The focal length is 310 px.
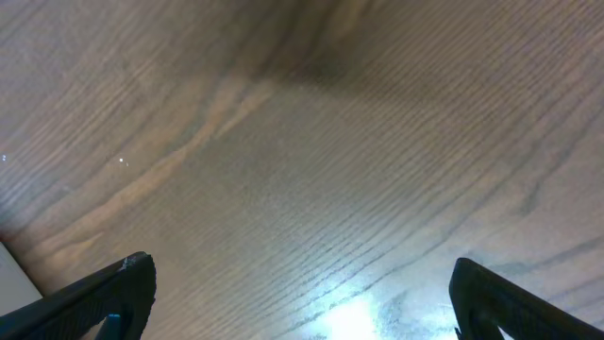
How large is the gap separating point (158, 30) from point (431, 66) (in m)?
0.22

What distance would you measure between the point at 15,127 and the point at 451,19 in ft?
1.25

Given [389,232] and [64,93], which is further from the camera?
[64,93]

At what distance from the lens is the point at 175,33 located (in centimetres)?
24.8

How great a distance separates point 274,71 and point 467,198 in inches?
6.72

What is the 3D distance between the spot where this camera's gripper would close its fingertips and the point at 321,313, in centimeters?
17.0

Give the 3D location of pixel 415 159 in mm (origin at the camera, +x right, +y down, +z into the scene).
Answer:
(85, -7, 222)

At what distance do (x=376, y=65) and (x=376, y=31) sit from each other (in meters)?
0.02

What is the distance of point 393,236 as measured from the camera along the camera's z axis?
229 mm

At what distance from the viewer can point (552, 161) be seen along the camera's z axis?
0.21 metres

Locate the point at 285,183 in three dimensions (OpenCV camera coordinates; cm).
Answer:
(-1.1, 1.2, 24.1)

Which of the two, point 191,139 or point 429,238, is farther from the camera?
point 191,139

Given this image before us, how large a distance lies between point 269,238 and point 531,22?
0.788 ft

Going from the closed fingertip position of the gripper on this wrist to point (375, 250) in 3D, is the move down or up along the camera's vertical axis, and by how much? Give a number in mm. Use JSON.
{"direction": "down", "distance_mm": 27}

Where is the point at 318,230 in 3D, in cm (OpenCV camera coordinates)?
(1.5, 4.8, 23.9)

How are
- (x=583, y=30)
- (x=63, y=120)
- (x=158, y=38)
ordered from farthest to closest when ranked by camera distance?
(x=63, y=120)
(x=158, y=38)
(x=583, y=30)

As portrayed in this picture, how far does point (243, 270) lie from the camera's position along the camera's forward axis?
25.2 centimetres

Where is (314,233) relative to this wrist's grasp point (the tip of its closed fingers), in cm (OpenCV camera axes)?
(1.2, 1.6, 14.4)

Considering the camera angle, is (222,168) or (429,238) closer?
(429,238)

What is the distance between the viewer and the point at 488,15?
8.14 inches

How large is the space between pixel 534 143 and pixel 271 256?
207 millimetres

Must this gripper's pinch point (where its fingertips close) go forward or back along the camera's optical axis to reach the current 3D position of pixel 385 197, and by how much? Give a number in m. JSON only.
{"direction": "forward", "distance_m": 0.133}

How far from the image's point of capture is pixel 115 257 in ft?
0.90

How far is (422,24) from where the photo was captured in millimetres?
215

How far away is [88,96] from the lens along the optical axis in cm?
26.6

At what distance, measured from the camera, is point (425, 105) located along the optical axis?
0.22 meters

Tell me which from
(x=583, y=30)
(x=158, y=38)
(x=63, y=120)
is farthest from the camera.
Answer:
(x=63, y=120)
